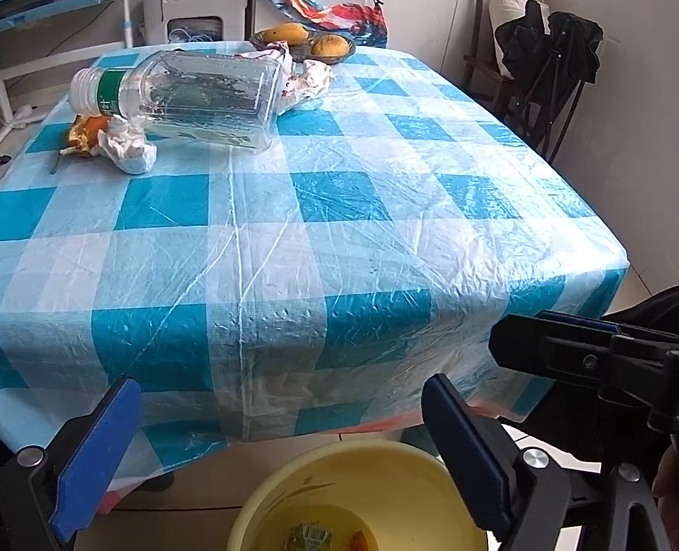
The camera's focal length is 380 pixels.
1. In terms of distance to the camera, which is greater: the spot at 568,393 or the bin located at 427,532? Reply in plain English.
It's the bin located at 427,532.
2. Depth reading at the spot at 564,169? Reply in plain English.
48.5 inches, roughly.
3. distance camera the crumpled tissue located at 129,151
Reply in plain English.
The depth is 8.2 inches.
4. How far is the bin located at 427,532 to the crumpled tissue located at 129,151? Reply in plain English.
About 17.8 inches.
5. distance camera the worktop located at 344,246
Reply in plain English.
The depth is 7.9 inches.
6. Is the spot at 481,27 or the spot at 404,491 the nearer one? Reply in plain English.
Closer: the spot at 404,491
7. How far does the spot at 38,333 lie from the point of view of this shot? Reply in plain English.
Roughly 5.2 inches from the viewpoint.
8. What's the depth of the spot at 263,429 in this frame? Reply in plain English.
That's 9.7 inches.
